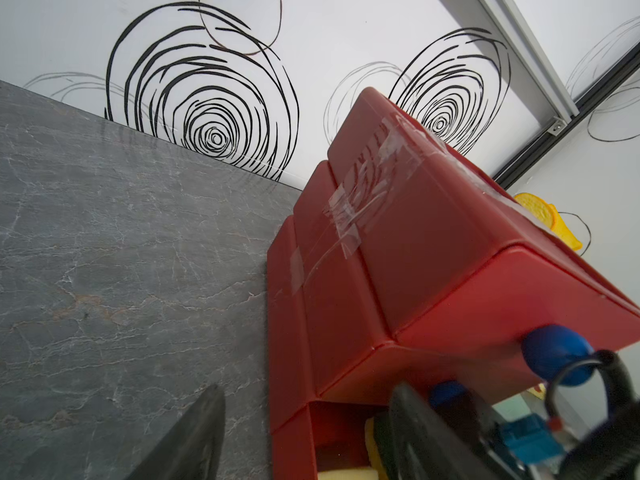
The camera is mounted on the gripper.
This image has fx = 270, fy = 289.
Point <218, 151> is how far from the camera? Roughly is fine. 499 mm.
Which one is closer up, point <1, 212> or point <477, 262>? Point <477, 262>.
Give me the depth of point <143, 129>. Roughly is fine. 429 mm.
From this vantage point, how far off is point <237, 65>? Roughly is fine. 430 mm.
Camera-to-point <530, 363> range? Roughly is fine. 154 mm.
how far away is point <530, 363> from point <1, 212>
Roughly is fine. 403 mm.
